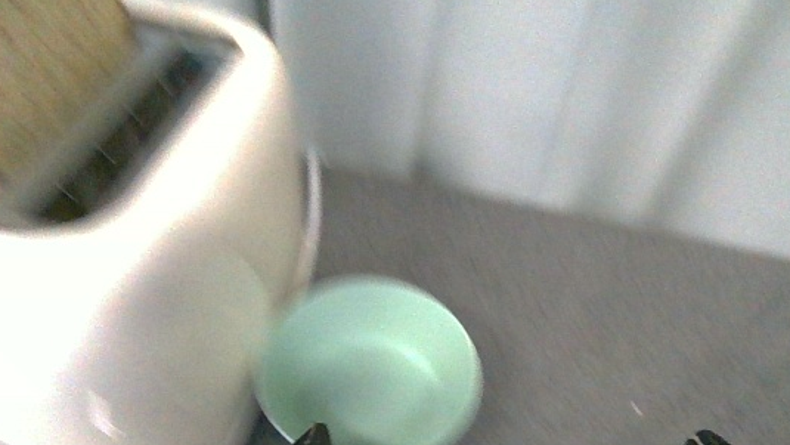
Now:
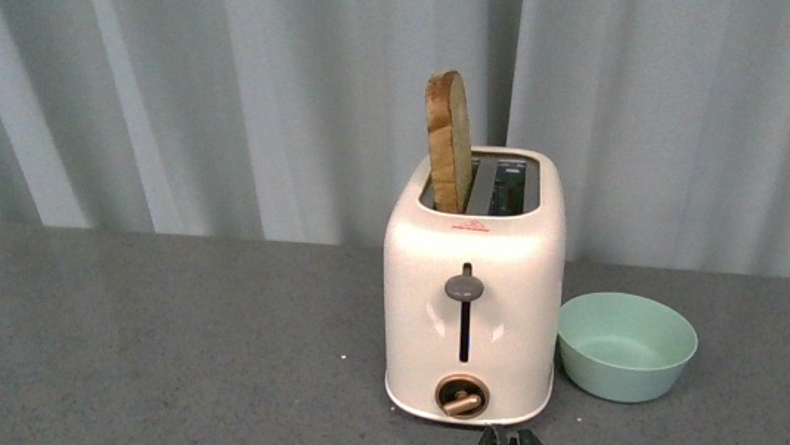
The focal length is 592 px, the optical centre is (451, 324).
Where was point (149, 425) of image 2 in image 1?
out of view
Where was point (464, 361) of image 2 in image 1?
out of view
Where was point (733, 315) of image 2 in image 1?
[585, 302]
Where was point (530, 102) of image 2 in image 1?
out of view
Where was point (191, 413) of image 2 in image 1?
out of view
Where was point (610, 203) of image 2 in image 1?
[449, 99]
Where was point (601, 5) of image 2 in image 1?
out of view
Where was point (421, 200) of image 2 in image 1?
out of view
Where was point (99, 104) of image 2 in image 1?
out of view
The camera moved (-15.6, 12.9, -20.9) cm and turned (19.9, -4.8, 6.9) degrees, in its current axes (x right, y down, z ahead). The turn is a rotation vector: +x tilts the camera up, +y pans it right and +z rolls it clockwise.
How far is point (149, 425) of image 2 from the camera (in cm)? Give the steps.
Same point in image 1: out of view, so can't triangulate
Depth ≈ 45.7 cm
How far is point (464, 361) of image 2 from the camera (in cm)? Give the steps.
Same point in image 1: out of view, so can't triangulate
Depth ≈ 40.7 cm
